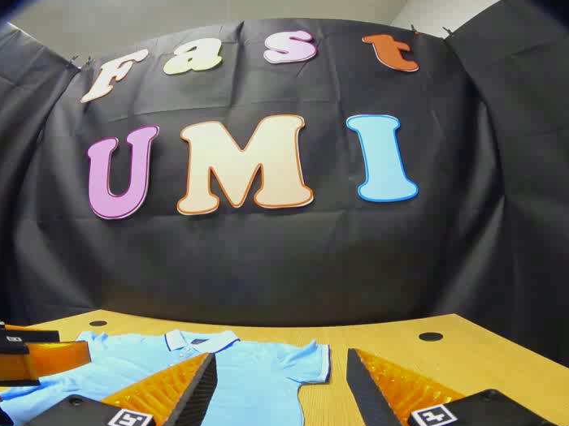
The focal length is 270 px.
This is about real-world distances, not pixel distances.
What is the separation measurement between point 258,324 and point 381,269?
353mm

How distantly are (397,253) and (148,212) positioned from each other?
0.67 metres

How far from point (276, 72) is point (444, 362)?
37.59 inches

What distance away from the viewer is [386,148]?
647 mm

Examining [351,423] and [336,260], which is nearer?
[351,423]

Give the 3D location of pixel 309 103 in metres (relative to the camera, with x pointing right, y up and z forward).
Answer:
(0.071, 0.366, 0.698)

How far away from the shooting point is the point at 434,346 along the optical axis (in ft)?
1.24

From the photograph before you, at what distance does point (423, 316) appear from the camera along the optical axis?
22.79 inches

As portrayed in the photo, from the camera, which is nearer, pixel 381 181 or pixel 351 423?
pixel 351 423

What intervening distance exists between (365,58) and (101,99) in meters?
0.98

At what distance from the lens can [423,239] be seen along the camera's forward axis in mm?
598

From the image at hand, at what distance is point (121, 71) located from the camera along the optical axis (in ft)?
2.50

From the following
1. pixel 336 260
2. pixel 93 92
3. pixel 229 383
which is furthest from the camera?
pixel 93 92

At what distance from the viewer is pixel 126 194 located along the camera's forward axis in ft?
2.14

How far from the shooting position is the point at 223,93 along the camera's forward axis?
0.72 m

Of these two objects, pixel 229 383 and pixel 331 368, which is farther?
pixel 331 368

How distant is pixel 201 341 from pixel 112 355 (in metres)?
0.20

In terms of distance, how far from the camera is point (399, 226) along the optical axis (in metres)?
0.60

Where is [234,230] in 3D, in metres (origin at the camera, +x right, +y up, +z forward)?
(-0.124, -0.049, 0.637)

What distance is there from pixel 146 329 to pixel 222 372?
0.31 metres

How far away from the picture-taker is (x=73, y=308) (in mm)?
611

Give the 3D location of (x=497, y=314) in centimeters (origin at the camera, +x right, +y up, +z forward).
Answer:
(63.5, -31.5, 51.8)

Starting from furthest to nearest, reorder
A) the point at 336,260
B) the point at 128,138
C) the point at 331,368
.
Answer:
1. the point at 128,138
2. the point at 336,260
3. the point at 331,368
